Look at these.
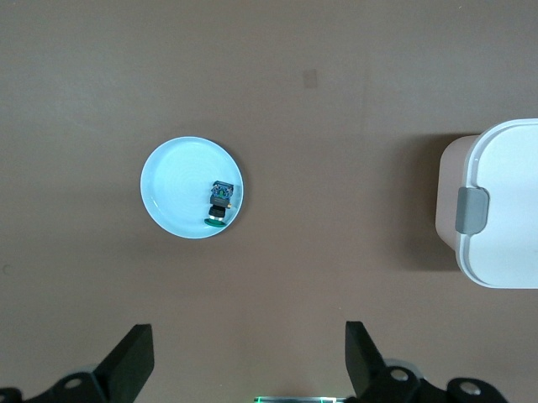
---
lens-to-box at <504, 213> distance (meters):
0.441
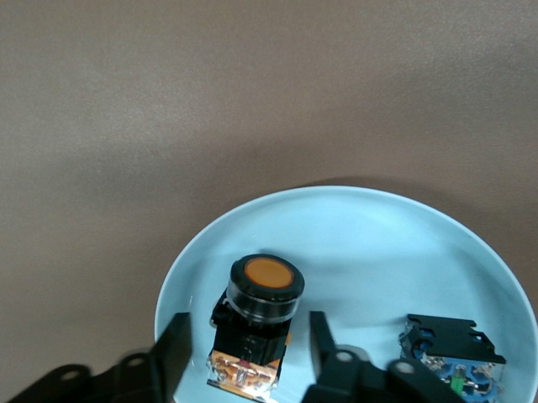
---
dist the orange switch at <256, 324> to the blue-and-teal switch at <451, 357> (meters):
0.084
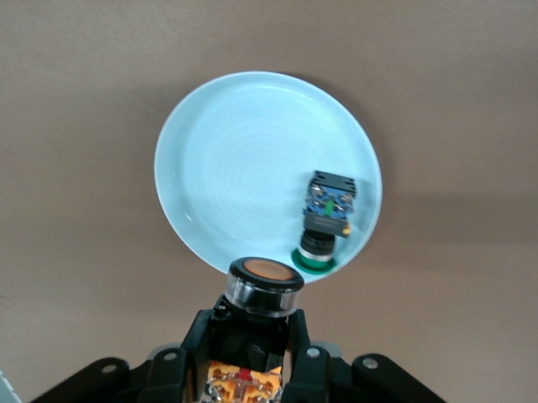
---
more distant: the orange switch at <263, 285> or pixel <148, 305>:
pixel <148, 305>
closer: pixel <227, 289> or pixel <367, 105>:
pixel <227, 289>
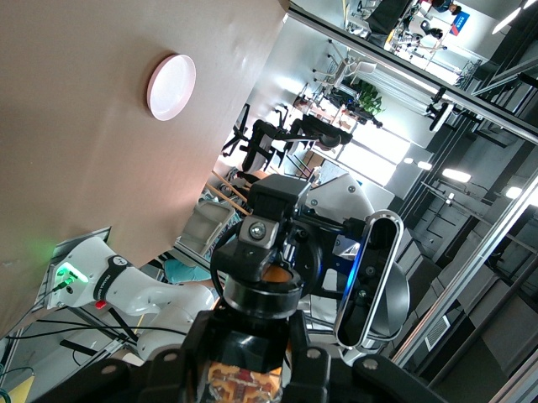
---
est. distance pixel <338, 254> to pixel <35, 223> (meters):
0.727
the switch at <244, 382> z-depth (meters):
0.138
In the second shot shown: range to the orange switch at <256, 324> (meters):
0.144
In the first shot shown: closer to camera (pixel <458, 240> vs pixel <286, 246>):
pixel <458, 240>
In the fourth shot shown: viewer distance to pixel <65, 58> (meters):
0.565
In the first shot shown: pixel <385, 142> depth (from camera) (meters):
0.569
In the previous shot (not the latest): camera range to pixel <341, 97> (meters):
0.234
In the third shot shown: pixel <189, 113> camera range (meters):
0.252
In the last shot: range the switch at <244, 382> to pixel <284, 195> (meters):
0.089
